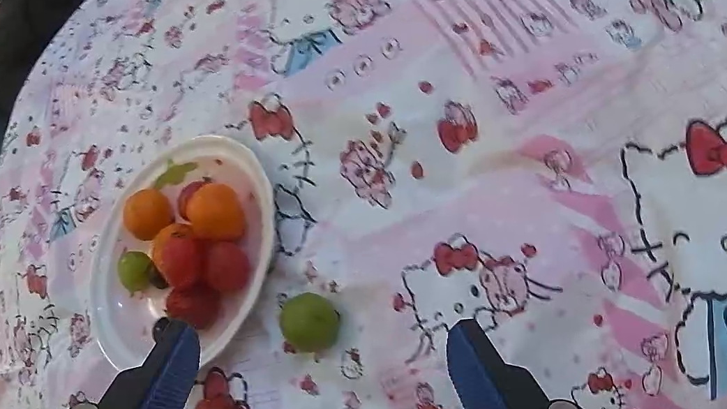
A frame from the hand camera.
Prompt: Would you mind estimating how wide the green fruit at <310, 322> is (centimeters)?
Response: 3.4

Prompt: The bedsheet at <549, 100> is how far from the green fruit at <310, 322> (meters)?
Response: 0.177

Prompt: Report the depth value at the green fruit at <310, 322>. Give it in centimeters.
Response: 22.6

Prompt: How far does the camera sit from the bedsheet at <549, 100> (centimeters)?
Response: 20.3

